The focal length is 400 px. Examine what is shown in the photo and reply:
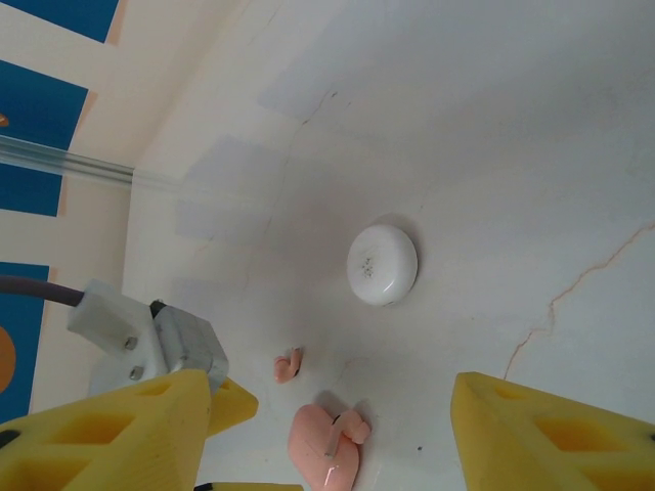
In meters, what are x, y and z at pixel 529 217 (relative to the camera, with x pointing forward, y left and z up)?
(0.189, -0.096, 0.013)

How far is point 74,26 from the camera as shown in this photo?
1.823ft

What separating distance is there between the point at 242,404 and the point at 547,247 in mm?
201

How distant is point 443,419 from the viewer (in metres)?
0.209

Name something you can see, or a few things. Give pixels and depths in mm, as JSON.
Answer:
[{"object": "white round disc", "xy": [382, 264], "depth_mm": 231}, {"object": "case", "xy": [325, 450], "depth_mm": 244}]

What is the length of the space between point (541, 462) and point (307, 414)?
9.18 inches

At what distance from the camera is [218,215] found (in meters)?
0.482

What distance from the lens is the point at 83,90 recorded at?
681 millimetres

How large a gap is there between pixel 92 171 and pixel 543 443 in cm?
103.0

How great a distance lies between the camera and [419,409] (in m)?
0.222

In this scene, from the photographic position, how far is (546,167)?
18.6 cm

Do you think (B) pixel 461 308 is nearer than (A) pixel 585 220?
No

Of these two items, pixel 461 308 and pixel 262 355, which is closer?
pixel 461 308

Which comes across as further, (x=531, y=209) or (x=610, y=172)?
(x=531, y=209)

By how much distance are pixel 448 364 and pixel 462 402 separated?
13.2 centimetres

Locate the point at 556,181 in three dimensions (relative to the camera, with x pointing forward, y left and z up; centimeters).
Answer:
(18.2, -10.5, 2.9)

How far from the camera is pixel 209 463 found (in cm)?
41.1

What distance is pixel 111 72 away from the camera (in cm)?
64.1
